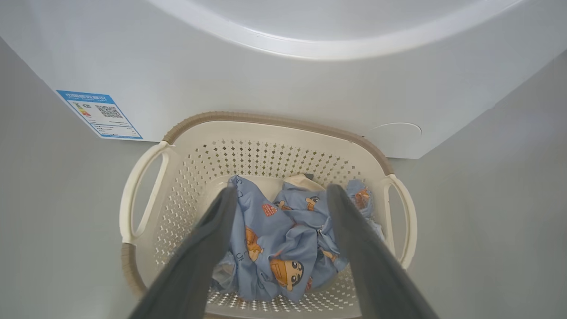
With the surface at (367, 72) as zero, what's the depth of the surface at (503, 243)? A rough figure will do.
Around 175mm deeper.
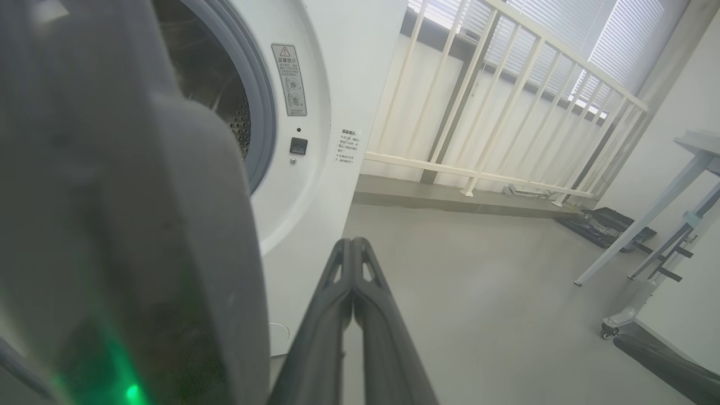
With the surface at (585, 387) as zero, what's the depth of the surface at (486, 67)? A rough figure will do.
Around 540mm deeper.
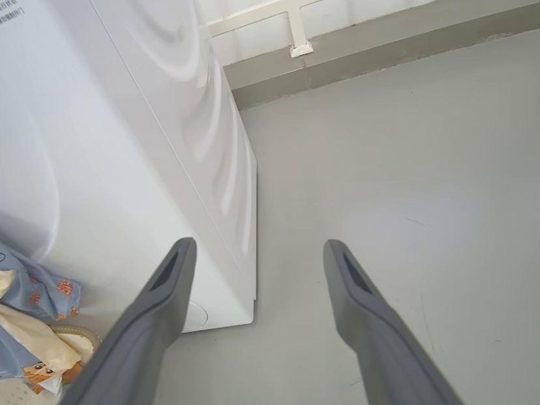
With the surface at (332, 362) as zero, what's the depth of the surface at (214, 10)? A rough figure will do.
Around 550mm deeper.
